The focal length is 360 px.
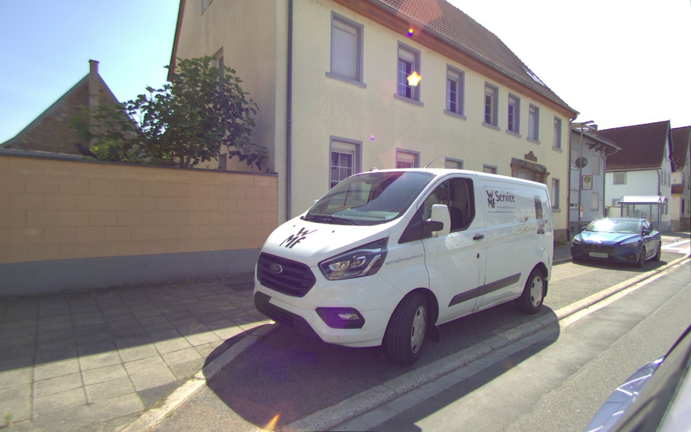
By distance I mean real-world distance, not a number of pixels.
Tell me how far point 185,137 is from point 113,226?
188 centimetres

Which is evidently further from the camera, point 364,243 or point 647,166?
point 647,166

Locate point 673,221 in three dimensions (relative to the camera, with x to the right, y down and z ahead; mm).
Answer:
(33546, 986, 36075)

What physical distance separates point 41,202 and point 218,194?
8.80ft

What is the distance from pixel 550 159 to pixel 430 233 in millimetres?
16586

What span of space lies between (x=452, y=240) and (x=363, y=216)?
1013 millimetres

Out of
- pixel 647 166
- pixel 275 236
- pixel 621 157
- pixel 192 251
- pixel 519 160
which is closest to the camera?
pixel 275 236

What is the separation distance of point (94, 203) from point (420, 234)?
529 cm

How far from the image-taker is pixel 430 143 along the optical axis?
11184 mm

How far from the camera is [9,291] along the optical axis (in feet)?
16.8

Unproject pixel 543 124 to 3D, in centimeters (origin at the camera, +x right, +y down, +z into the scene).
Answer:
(932, -388, 1645)

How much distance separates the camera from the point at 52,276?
5438 millimetres

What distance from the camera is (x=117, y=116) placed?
6.51 meters

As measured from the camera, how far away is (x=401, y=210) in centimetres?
352

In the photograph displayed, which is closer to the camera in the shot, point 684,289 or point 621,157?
point 684,289

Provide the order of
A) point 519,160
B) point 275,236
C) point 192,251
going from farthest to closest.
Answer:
point 519,160 > point 192,251 > point 275,236

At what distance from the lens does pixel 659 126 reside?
35.2 m

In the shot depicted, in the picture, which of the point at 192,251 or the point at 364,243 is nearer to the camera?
the point at 364,243

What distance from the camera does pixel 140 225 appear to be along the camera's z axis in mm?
6178

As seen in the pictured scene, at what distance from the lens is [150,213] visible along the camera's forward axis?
630cm

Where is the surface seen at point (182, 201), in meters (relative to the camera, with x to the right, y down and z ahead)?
(-2.94, -0.18, 6.63)

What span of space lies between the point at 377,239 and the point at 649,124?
4597 cm

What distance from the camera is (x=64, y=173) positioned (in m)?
5.53
